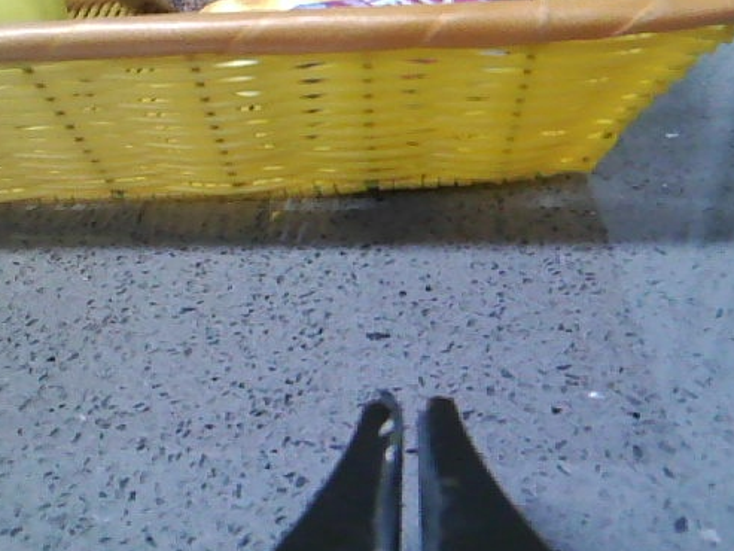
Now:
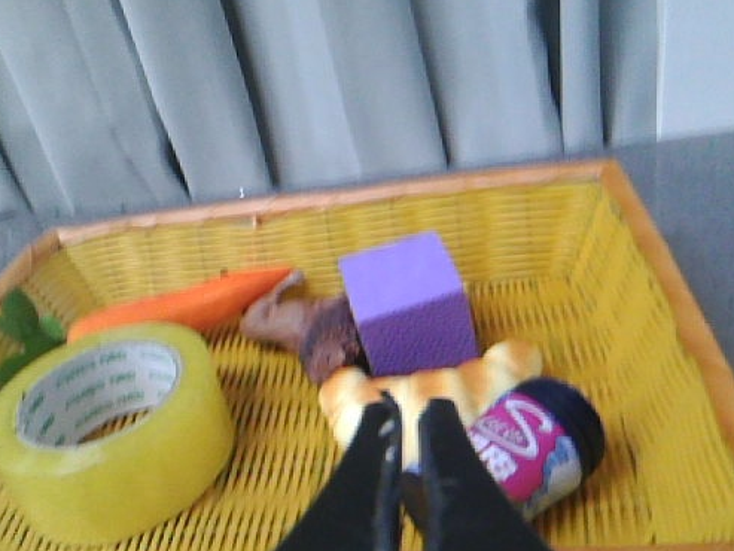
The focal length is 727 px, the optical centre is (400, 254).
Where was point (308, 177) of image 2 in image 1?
out of view
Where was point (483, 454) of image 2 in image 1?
[381, 1]
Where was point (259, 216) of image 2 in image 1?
out of view
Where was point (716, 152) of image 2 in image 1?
out of view
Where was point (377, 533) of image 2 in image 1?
on the gripper
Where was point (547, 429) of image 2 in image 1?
out of view
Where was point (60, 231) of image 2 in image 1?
out of view
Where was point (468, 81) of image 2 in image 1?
out of view
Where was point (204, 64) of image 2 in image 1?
out of view
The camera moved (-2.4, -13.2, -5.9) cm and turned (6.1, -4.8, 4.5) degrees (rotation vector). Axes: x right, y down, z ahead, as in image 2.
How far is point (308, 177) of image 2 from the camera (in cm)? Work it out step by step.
In image 1: out of view, so can't triangulate
Estimated depth ≈ 68.0 cm
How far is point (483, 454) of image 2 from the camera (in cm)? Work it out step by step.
In image 1: (381, 1)
Lens distortion: small
With the camera's turn undone = (381, 1) rotated by (-6.1, 4.8, -4.5) degrees = (425, 85)
Parallax in y = 85 - 454 = -369 px
Pixels from centre = 85 - 254 = -169 px
Depth = (focal length * move down - pixels from centre * move ahead) / parallax = (727 * (-13.2) - (-169) * (-5.9)) / (-369) = (-9596.4 - 997.1) / (-369) = -10593.5 / (-369) = 28.7 cm
